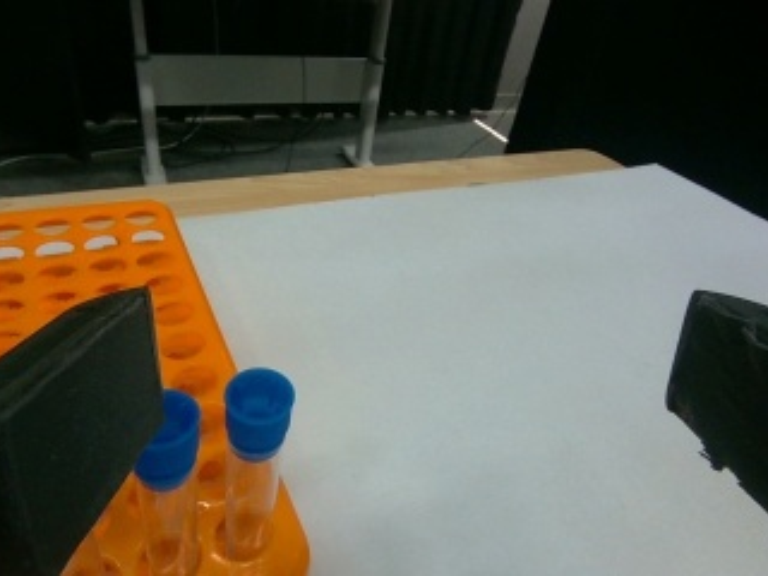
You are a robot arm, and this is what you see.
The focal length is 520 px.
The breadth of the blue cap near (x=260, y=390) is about 1.4 centimetres.
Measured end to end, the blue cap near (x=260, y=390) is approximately 2.2 centimetres.
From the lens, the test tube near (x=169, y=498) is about 12.0 centimetres away.
